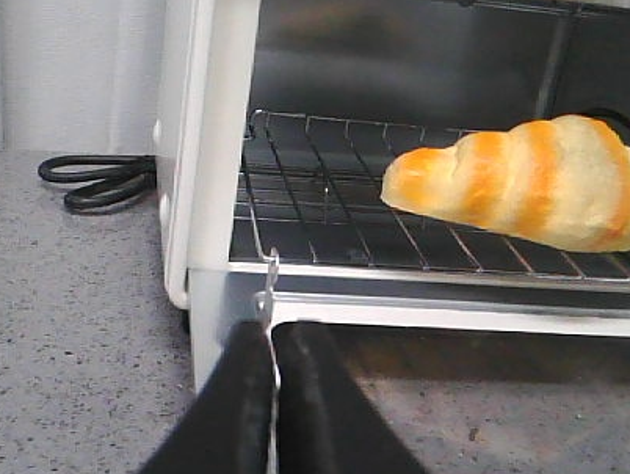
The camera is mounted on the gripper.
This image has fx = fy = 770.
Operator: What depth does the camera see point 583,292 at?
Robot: Its depth is about 0.394 m.
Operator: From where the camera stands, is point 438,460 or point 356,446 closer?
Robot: I'd say point 356,446.
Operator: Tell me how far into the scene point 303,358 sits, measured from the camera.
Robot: 0.096 m.
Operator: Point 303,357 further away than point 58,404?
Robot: No
